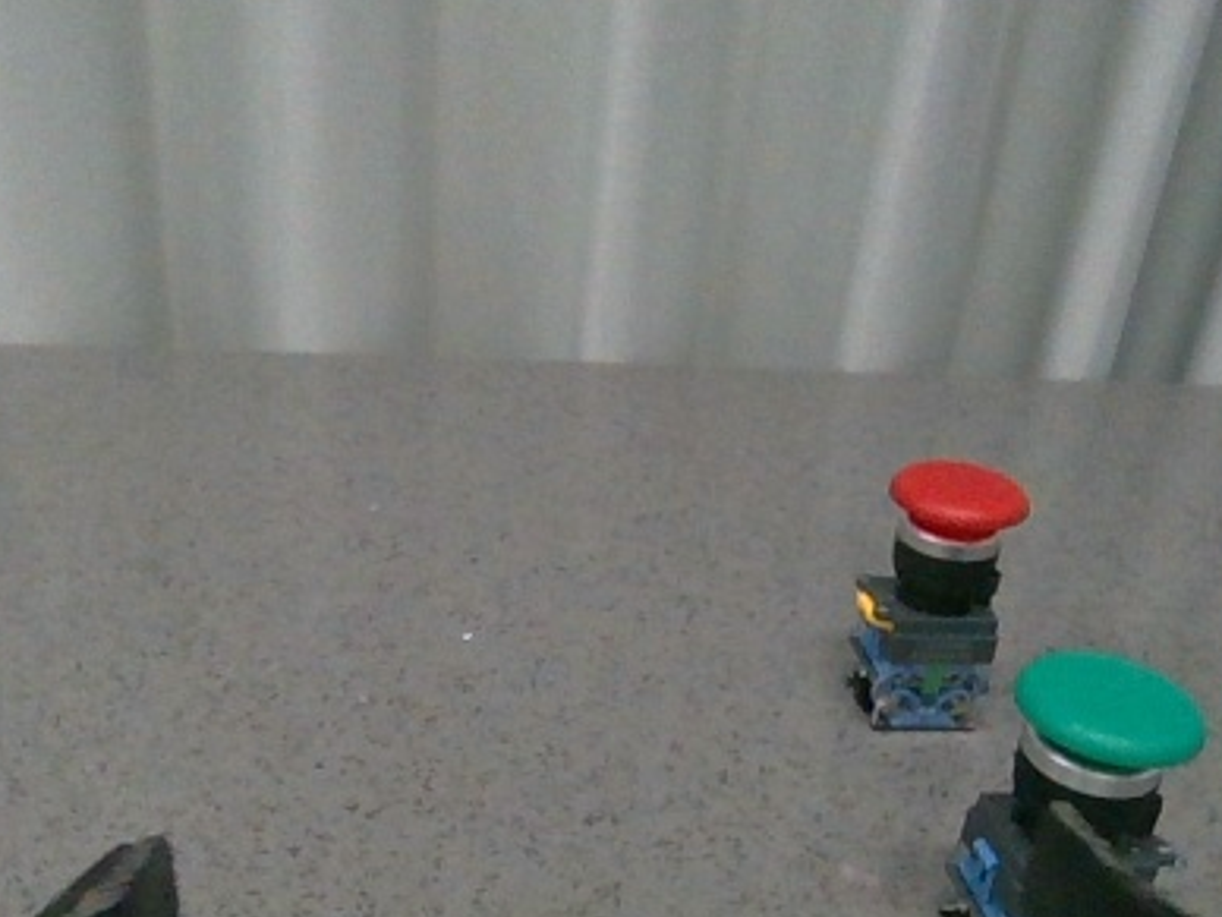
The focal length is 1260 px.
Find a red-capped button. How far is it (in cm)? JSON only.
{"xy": [955, 502], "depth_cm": 35.2}
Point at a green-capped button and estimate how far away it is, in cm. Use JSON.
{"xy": [1110, 710], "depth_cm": 26.3}
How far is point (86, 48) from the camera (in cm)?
61.6
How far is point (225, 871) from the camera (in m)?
0.320
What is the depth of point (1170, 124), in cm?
60.3
